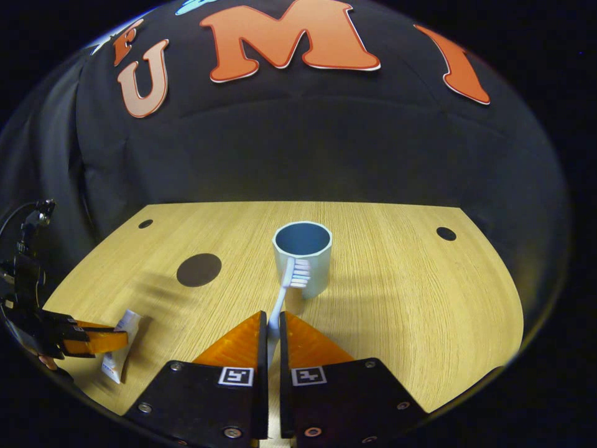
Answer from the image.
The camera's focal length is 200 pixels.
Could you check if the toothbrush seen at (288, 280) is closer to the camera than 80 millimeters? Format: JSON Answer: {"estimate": false}
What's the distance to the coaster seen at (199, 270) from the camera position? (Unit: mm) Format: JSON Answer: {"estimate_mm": 337}
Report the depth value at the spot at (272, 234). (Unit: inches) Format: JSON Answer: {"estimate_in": 17.1}
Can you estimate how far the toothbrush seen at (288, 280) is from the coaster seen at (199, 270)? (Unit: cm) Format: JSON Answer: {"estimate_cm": 28.7}
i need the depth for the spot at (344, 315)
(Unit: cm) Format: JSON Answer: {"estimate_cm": 25.0}
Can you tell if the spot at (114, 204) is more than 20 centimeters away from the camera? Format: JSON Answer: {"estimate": true}
